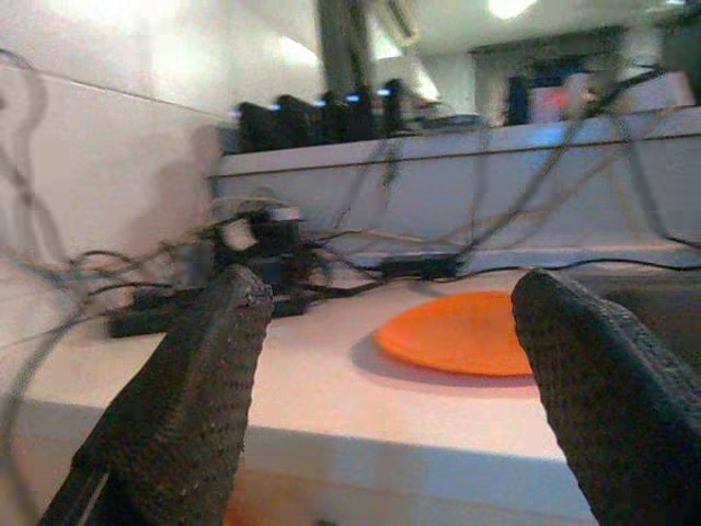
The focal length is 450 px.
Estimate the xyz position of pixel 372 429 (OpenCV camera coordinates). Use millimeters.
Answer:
(12, 109, 302)

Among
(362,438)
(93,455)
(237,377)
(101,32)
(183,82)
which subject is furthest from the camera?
(183,82)

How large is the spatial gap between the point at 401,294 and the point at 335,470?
0.391m

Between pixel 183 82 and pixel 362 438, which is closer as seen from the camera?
pixel 362 438

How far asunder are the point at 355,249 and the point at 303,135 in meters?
0.260

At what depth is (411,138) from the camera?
0.746 meters

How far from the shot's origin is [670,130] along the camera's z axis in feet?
2.076

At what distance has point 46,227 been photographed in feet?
1.885

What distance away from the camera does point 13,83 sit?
54.4cm

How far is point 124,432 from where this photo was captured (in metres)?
0.058

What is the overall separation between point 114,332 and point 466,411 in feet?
1.413

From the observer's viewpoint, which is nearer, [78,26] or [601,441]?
[601,441]

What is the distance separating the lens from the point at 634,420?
0.208 feet

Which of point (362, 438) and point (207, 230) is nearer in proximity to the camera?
point (362, 438)

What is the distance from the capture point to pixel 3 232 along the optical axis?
1.735ft

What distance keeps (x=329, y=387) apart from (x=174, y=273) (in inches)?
19.80

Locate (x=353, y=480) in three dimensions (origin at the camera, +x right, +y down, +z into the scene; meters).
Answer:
(-0.001, 0.136, 0.283)

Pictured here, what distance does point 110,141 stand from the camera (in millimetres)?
680

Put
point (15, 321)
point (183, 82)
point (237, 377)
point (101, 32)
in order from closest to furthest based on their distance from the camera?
point (237, 377) → point (15, 321) → point (101, 32) → point (183, 82)

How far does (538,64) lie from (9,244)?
819 millimetres

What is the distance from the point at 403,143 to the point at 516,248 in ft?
0.854

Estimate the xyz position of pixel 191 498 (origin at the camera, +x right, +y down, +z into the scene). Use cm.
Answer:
(-2.3, 3.3, 6.3)

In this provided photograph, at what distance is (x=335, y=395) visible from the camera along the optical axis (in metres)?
0.356
